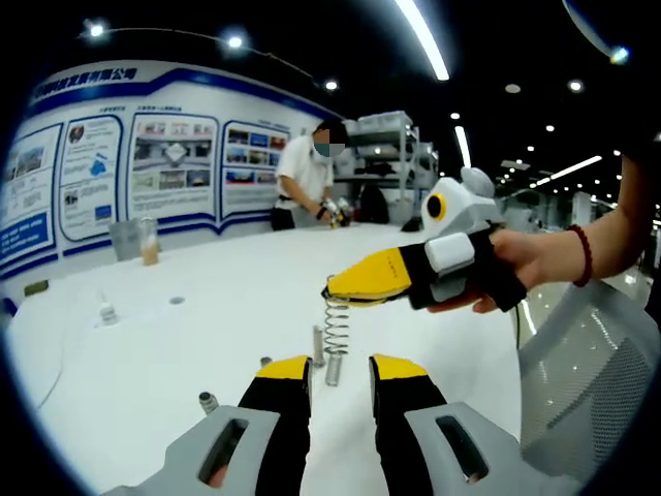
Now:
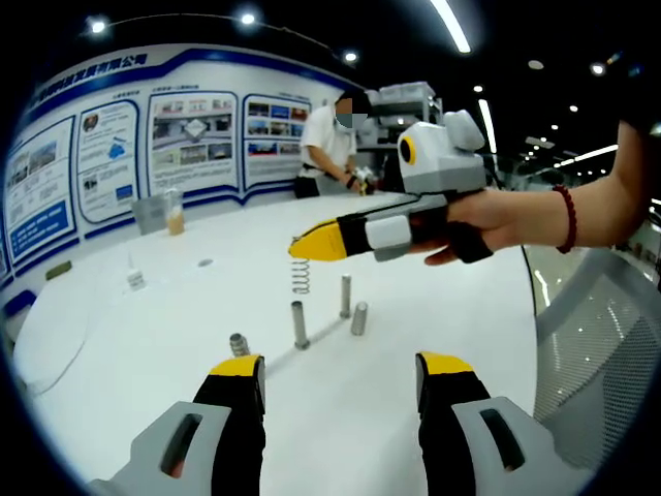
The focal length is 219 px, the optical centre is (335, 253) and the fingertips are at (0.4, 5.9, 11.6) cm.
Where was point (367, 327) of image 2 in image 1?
[342, 377]
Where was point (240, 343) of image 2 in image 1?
[210, 402]
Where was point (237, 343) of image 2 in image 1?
[206, 402]
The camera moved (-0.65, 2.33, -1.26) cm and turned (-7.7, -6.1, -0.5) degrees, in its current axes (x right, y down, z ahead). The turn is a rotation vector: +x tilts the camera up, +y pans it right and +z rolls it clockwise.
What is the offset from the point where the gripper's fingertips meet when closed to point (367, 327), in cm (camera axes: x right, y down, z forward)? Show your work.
In image 1: (342, 377)
Lens distortion: too large to triangulate
Depth by eye ~ 25.7 cm
Right of the camera ~ 3.9 cm
Down from the camera ~ 9.2 cm
Offset = (right, down, depth) - fingertips = (3.9, 9.2, 25.7) - (0.4, 5.9, 11.6) = (3.5, 3.3, 14.1) cm
Between the fingers? no
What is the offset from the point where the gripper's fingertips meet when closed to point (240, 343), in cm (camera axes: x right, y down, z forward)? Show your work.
In image 1: (210, 402)
Lens distortion: too large to triangulate
Depth by eye ~ 15.7 cm
Right of the camera ~ -7.9 cm
Down from the camera ~ 7.4 cm
Offset = (right, down, depth) - fingertips = (-7.9, 7.4, 15.7) - (0.4, 5.9, 11.6) = (-8.3, 1.5, 4.1) cm
Between the fingers? no
